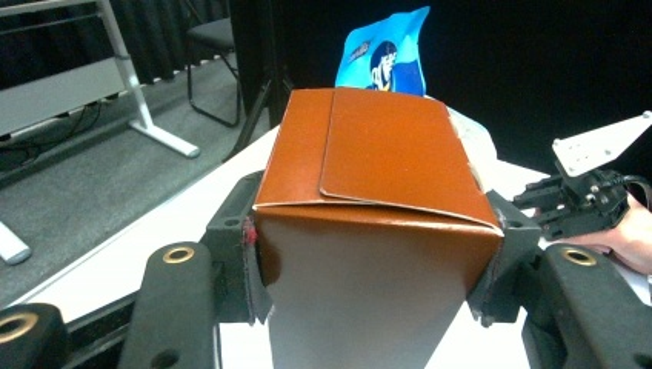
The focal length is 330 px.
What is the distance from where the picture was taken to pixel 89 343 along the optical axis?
6.4cm

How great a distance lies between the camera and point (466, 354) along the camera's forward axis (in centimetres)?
31.5

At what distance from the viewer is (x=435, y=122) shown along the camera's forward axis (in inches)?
4.38

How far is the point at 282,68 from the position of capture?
1524mm

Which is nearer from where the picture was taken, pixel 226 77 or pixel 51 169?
pixel 51 169

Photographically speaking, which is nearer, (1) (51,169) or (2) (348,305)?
(2) (348,305)

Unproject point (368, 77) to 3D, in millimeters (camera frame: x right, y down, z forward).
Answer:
(36, -91, 285)

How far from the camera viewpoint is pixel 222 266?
7.5 centimetres

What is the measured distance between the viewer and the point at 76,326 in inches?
2.48

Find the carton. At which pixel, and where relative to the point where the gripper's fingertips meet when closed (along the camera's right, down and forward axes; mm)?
(369, 223), offset (0, 1, -42)

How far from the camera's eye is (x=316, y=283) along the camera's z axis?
84mm

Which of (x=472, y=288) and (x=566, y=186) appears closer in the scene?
(x=472, y=288)

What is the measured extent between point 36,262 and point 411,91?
138.0 centimetres

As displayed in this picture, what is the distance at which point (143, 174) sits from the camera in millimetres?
1499

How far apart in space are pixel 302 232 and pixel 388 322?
4.0cm

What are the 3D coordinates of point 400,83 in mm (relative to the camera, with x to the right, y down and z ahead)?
(78, -105, 348)

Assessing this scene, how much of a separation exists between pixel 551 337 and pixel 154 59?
2.523m

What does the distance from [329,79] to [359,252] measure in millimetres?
1414
